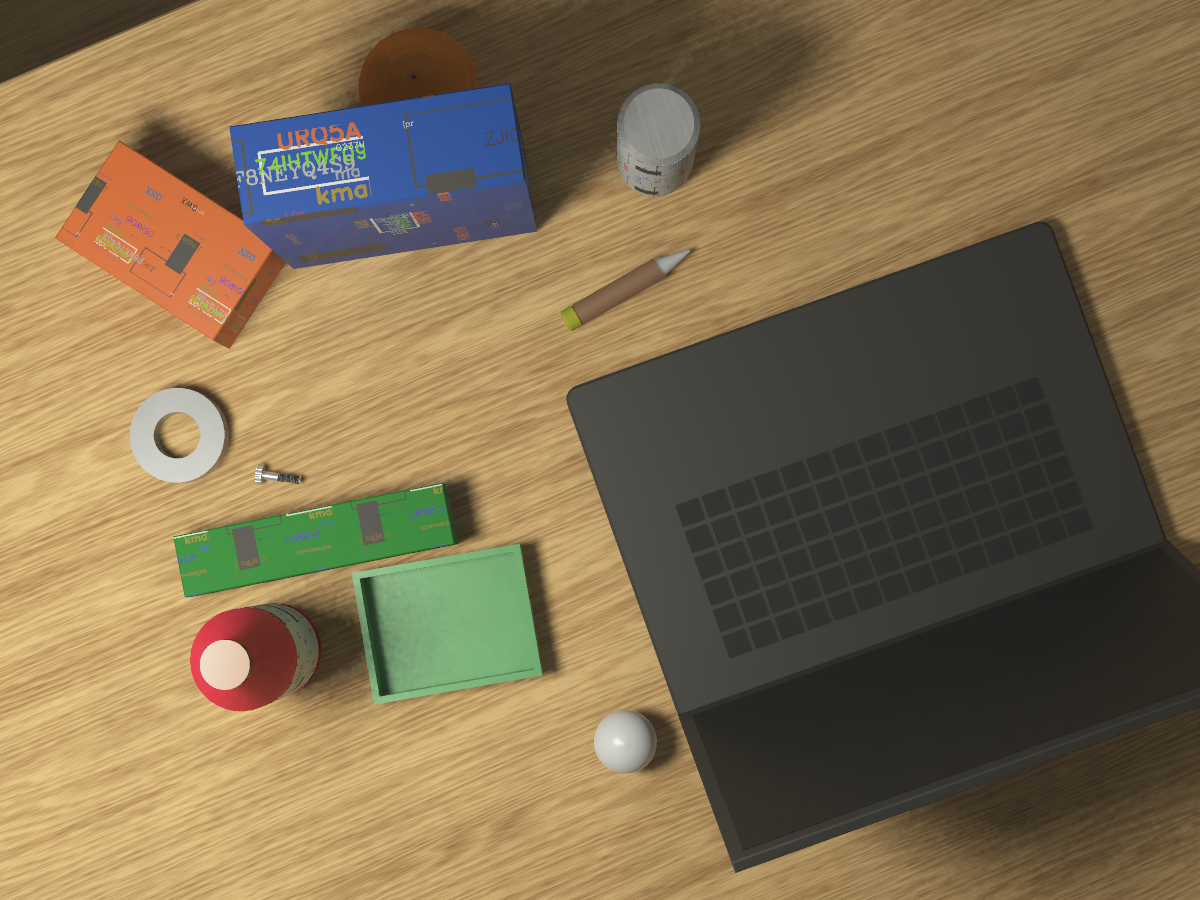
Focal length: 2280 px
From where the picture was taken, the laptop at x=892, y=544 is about 1.56 meters away.
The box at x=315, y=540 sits 1.54 meters from the camera.
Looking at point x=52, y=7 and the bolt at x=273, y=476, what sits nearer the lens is the bolt at x=273, y=476.
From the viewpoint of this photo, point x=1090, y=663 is 1.43 meters away.
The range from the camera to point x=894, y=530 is 1.56 meters.
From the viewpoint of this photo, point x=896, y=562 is 1.56 meters away.
